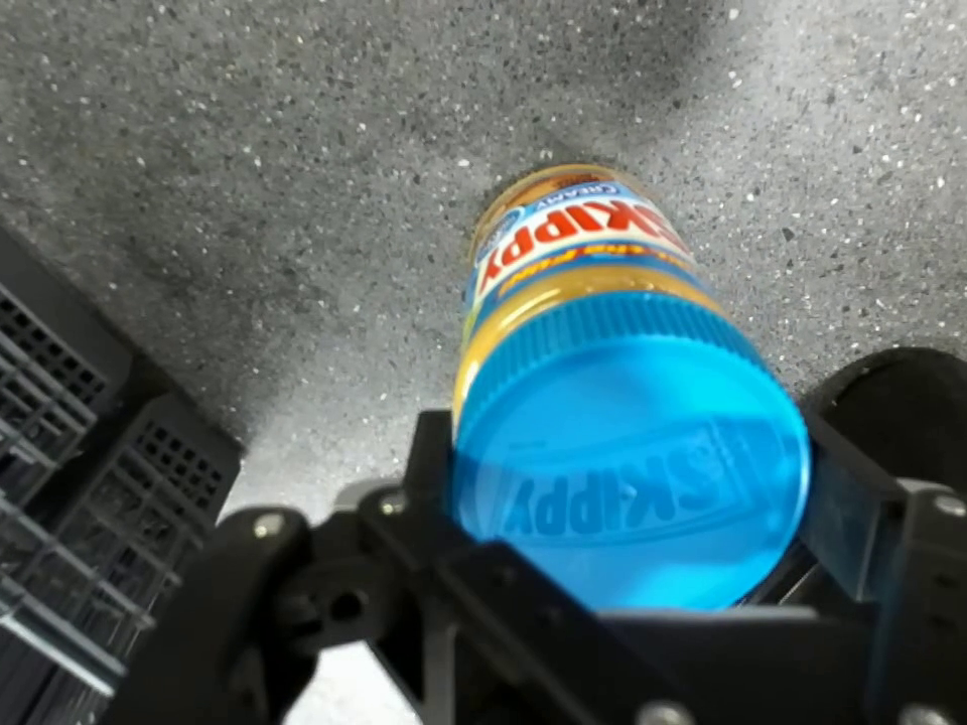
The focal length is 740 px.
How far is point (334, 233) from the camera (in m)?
0.27
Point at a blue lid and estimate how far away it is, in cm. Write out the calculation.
Location: (633, 466)
Edges: (488, 358), (788, 544)
Apparent span = √((788 − 488)² + (544 − 358)²) = 353 px
Physical span ≈ 7.3 cm
Depth = focal length × physical span ÷ apparent span = 740 × 7.3 ÷ 353 = 15.3 cm
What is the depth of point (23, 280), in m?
0.27
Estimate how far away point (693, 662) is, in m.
0.09
